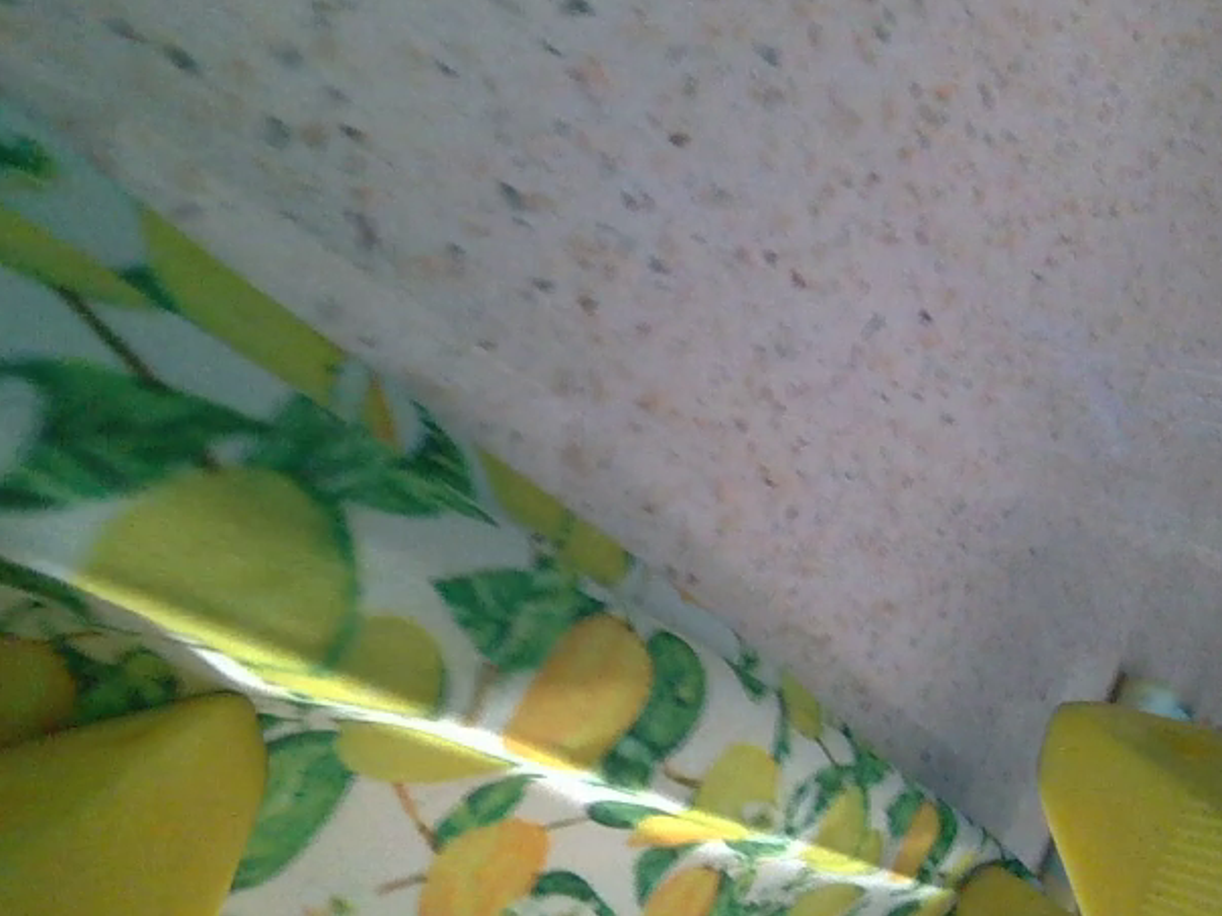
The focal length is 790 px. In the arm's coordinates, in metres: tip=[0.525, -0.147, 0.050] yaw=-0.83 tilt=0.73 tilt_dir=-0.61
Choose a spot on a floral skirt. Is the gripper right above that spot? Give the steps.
Floral skirt: pixel (456, 738)
Going straight down, the gripper lands at: (600, 706)
Error right in the picture ≈ -0.019 m
Error up in the picture ≈ 0.003 m
Picture right, in the arm's axes = (cos(yaw), sin(yaw)) = (cos(-0.83), sin(-0.83)) = (0.675, -0.738)
Picture up, in the arm's axes = (-sin(yaw), cos(yaw)) = (0.738, 0.675)
Move = error right · picture right + error up · picture up = -0.019 · (0.675, -0.738) + 0.003 · (0.738, 0.675) = (-0.011, 0.016) m
New position = tip + move = (0.525, -0.147) + (-0.011, 0.016) = (0.514, -0.131) m
Length of the move = √((-0.011)² + 0.016²) = 0.019 m
Lined up (within 0.02 m)? 0.019 < 0.02, so yes
